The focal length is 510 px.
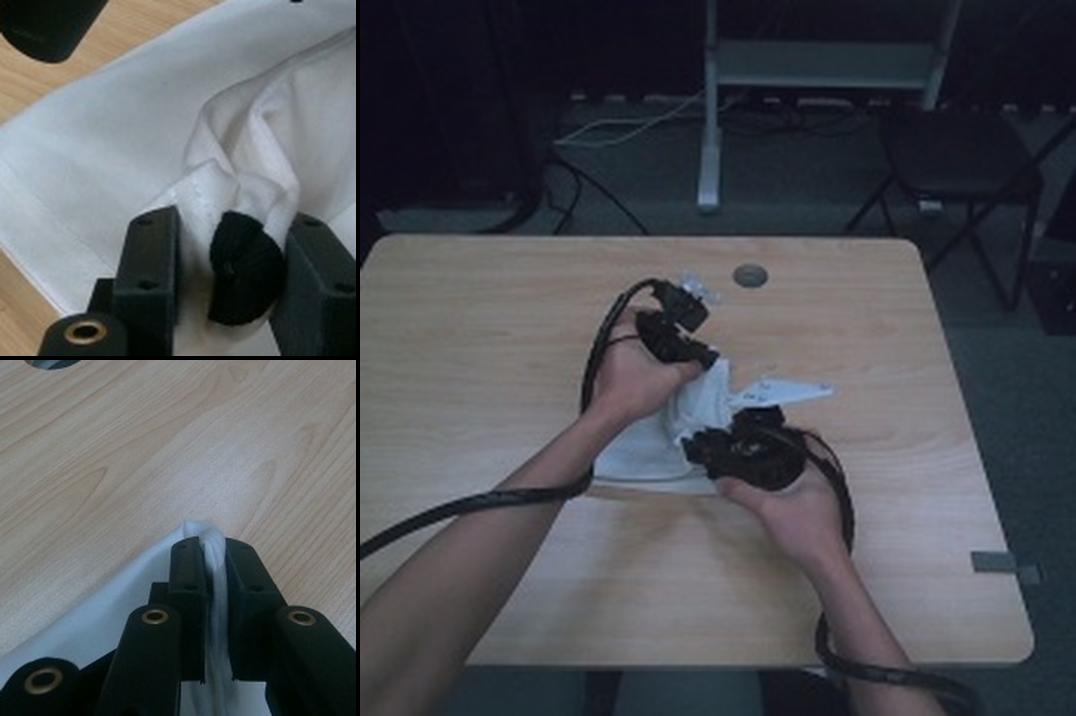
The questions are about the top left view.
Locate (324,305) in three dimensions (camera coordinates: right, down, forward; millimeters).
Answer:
(21, 18, 71)

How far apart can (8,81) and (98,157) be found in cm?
10.1

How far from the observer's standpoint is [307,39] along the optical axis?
225 mm

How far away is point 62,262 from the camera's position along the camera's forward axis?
0.18 meters

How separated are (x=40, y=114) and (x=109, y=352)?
0.568ft

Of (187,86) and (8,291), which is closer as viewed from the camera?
(8,291)

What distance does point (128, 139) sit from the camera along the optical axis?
0.20 meters

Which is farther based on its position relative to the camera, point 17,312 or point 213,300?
point 17,312

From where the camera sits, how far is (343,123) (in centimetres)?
13.9

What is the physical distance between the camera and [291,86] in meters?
0.13

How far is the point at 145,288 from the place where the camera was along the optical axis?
2.85 inches

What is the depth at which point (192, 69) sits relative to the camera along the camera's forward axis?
22.5cm

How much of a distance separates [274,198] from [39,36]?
8.1cm

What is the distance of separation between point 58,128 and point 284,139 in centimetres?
11.7

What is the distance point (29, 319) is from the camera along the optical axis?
6.60 inches

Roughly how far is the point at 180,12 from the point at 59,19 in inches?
5.98

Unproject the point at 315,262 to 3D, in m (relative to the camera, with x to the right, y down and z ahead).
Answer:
(0.021, 0.013, 0.080)

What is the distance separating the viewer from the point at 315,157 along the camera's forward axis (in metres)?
0.14

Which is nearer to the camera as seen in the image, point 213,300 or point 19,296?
point 213,300

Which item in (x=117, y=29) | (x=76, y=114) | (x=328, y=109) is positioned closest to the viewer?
(x=328, y=109)

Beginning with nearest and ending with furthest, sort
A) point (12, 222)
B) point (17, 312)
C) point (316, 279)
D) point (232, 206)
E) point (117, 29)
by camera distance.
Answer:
point (316, 279) < point (232, 206) < point (17, 312) < point (12, 222) < point (117, 29)

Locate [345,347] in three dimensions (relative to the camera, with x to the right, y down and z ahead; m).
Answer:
(0.024, 0.024, 0.072)
